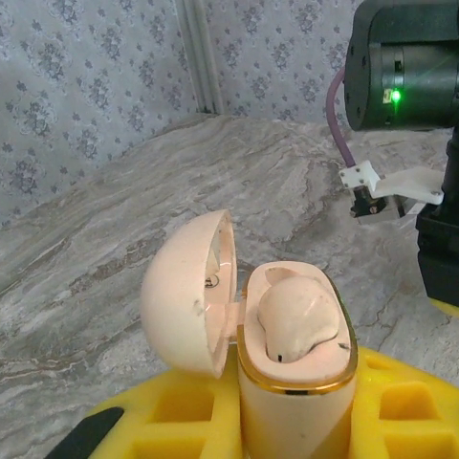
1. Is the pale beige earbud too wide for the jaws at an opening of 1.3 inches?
Nope.
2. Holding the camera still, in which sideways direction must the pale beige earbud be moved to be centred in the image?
Left.
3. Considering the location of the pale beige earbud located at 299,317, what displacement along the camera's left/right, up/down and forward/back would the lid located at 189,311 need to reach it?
0.8 inches right, 0.1 inches down, 0.0 inches forward.
